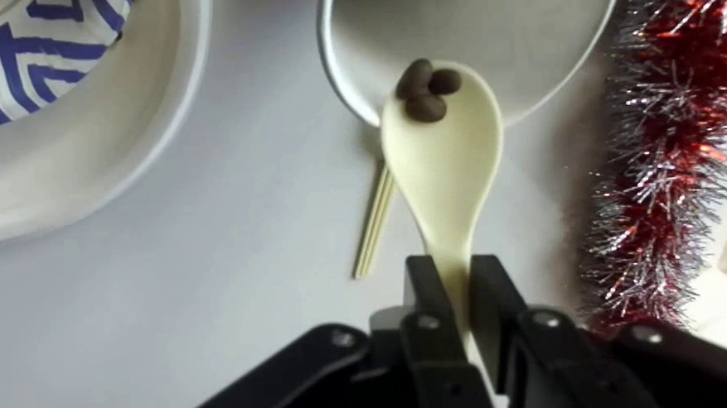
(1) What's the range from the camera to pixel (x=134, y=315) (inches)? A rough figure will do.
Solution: Estimated at 14 inches.
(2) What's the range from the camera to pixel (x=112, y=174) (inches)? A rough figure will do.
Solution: Estimated at 11 inches.
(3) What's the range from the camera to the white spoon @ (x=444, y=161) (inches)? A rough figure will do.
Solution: Estimated at 7 inches.
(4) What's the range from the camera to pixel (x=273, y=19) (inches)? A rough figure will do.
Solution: Estimated at 11 inches.
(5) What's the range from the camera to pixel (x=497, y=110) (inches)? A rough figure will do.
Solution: Estimated at 7 inches.
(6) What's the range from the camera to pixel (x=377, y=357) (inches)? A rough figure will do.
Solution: Estimated at 5 inches.
